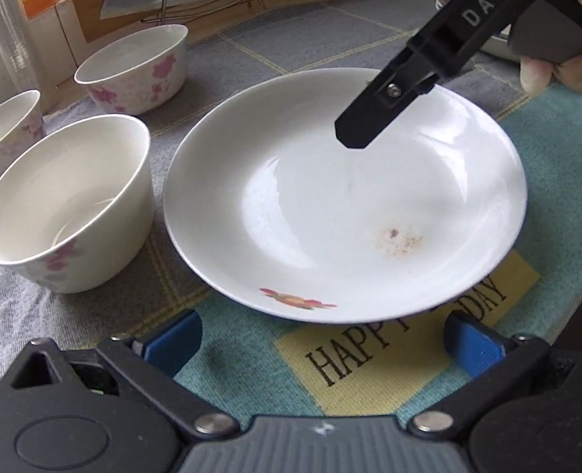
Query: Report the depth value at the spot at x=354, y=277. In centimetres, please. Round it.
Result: It's 17 cm away.
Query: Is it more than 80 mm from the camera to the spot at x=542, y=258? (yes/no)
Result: yes
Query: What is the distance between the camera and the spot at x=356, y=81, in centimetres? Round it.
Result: Its depth is about 23 cm.
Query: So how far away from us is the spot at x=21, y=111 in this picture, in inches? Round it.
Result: The camera is 11 in from the spot at x=21, y=111.
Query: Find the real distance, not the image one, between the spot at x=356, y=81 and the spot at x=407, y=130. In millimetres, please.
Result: That's roughly 49 mm.
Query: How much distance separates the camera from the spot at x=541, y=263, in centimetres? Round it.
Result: The camera is 16 cm from the spot at x=541, y=263.
